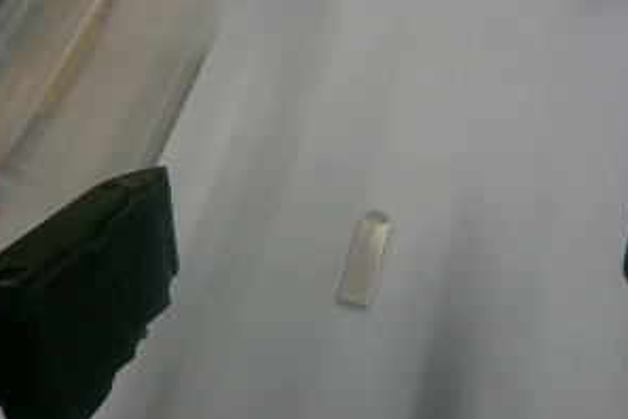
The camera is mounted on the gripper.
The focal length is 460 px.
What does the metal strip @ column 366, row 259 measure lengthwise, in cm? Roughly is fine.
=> 4 centimeters
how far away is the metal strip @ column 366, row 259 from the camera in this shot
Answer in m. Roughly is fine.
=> 0.18 meters
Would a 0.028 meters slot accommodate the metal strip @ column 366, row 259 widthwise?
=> yes
